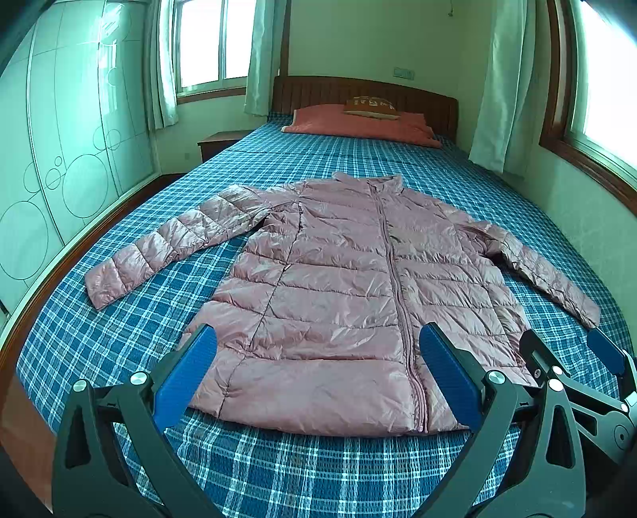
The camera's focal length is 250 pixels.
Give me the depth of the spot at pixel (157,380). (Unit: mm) 66
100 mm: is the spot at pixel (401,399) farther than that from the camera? Yes
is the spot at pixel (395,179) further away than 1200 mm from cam No
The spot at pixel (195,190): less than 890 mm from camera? Yes
